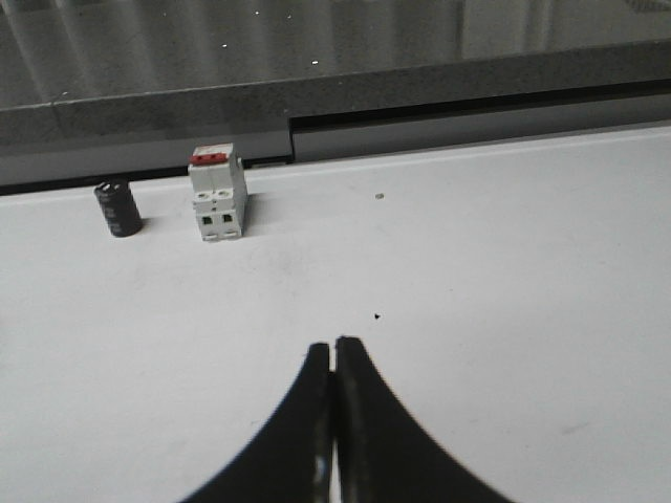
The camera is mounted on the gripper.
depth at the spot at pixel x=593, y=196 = 0.459 m
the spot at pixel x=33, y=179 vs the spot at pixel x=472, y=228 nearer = the spot at pixel x=472, y=228
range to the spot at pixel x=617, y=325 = 0.332 m
